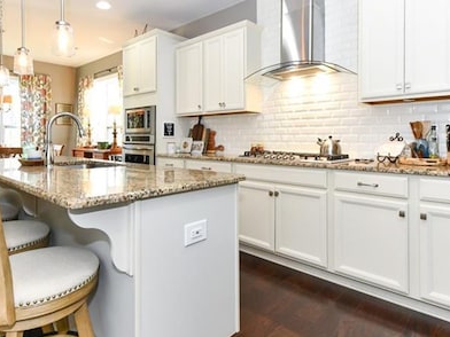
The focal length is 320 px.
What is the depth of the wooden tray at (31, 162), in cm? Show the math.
Edges: (19, 162), (44, 162)
Real size ≈ 17.7 cm
Size in pixels = 44 − 19 = 25 px
Distance = focal length × real size / size in pixels = 320 × 17.7 / 25 = 226.6 cm
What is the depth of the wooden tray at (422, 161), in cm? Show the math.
Edges: (398, 161), (445, 163)
Real size ≈ 33.8 cm
Size in pixels = √((445 − 398)² + (163 − 161)²) = 47 px
Distance = focal length × real size / size in pixels = 320 × 33.8 / 47 = 230.1 cm
